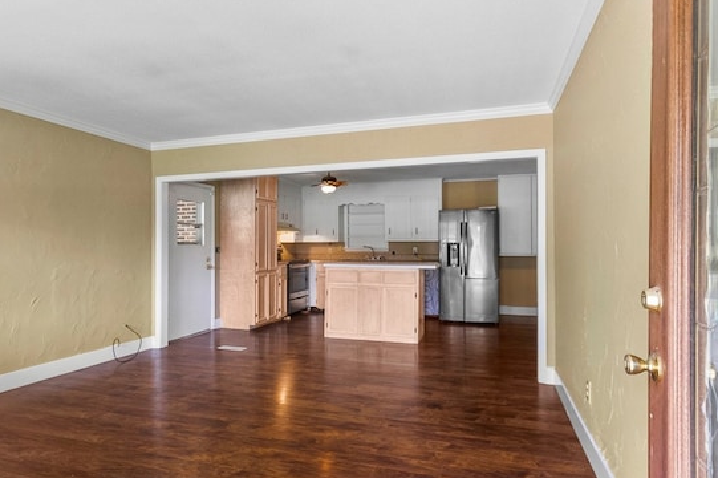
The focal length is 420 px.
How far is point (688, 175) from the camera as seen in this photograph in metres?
0.77

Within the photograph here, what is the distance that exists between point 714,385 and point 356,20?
84.9 inches

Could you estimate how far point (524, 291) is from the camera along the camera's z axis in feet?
23.3

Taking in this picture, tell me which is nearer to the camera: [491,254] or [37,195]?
[37,195]

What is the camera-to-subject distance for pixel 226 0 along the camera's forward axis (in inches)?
80.5

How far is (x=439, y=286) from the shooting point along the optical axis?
6.66 m

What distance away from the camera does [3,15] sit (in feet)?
7.12

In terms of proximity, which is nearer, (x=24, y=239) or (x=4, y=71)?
(x=4, y=71)

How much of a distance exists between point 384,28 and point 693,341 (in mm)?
2122

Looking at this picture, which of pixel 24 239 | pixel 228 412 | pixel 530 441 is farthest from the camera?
pixel 24 239

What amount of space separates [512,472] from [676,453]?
1.78 metres

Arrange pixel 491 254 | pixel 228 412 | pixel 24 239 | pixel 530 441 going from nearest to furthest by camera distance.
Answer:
pixel 530 441, pixel 228 412, pixel 24 239, pixel 491 254

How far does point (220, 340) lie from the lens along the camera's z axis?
5348 mm

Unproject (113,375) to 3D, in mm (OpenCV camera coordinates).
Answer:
(-2307, 1273, 4007)

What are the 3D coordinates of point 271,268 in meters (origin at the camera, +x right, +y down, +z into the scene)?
(-1.32, 0.44, 6.39)

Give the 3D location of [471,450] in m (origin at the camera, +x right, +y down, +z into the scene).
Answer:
(0.67, 1.25, 2.55)

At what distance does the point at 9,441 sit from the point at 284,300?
4178mm

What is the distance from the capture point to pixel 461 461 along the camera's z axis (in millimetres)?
2440

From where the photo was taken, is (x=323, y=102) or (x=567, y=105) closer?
(x=567, y=105)

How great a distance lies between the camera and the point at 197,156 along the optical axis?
15.9ft

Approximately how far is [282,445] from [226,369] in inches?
67.5

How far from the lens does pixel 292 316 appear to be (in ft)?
23.2

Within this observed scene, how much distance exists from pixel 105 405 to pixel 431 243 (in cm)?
552
